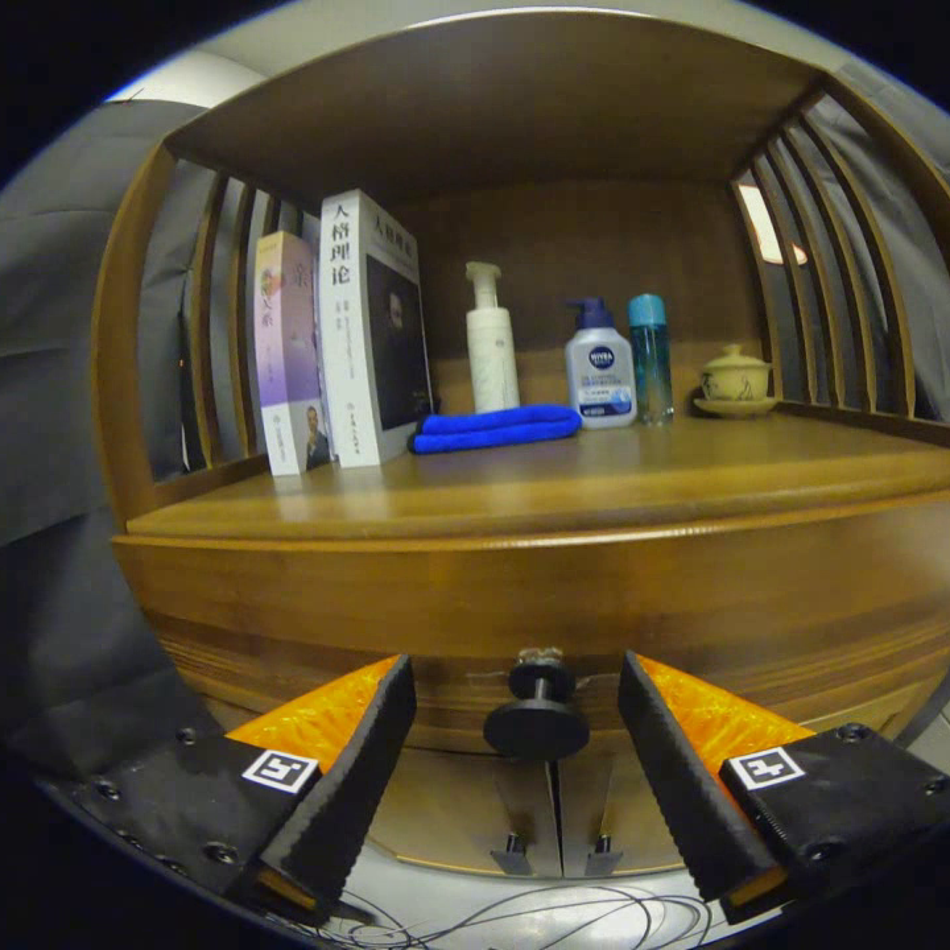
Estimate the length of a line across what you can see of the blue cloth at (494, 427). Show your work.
Actual span ≈ 13.5 cm
Endpoints: (412, 436), (581, 419)
Span in pixels = sqrt((581 - 412)^2 + (436 - 419)^2) = 170 px
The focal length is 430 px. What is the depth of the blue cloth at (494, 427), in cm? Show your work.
Depth = focal length * actual span / span in pixels = 430 * 13.5 / 170 = 34.1 cm
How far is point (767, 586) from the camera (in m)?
0.145
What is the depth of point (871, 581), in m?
0.142
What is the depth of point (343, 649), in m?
0.168
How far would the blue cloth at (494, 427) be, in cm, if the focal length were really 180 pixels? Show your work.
Depth = focal length * actual span / span in pixels = 180 * 13.5 / 170 = 14.3 cm
